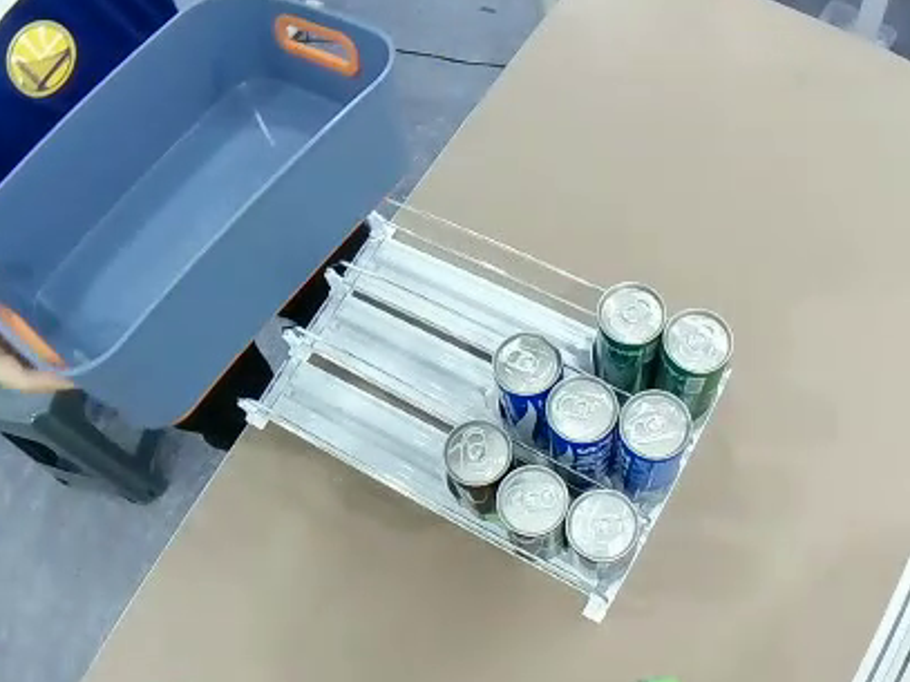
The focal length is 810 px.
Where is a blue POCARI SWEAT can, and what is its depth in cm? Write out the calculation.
Location: (653, 425)
Endpoints: (617, 441), (686, 450)
Span in pixels = √((686 − 617)² + (450 − 441)²) = 70 px
Physical span ≈ 5.0 cm
Depth = focal length × physical span / span in pixels = 810 × 5.0 / 70 = 57.9 cm
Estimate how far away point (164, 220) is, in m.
0.609
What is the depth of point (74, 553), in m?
1.754
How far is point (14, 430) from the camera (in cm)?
146.4
